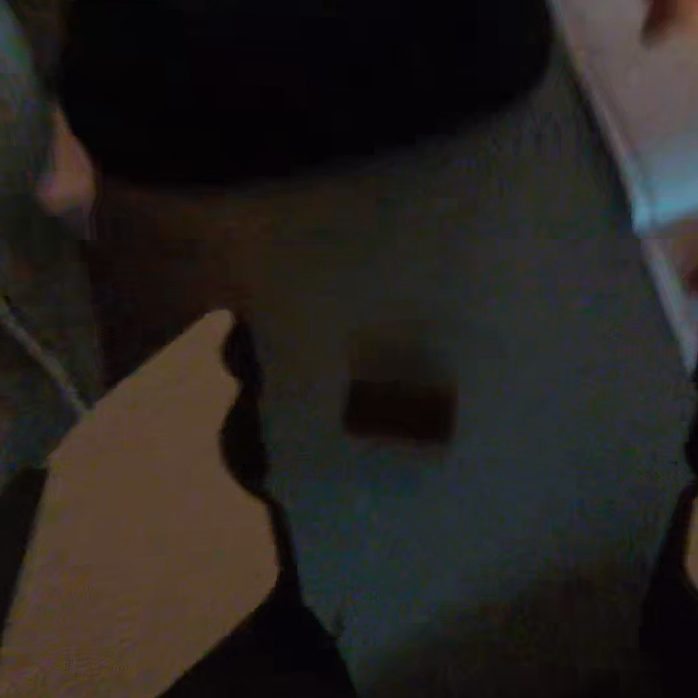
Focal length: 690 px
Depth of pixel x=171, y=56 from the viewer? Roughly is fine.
Estimated at 0.28 m.
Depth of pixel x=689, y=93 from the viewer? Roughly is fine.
Estimated at 0.23 m.
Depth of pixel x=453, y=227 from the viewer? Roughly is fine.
Estimated at 0.24 m.
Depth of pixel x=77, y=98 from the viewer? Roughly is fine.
Estimated at 0.28 m.
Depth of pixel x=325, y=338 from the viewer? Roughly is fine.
Estimated at 0.23 m.
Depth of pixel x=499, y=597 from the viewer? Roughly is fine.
Estimated at 0.19 m.
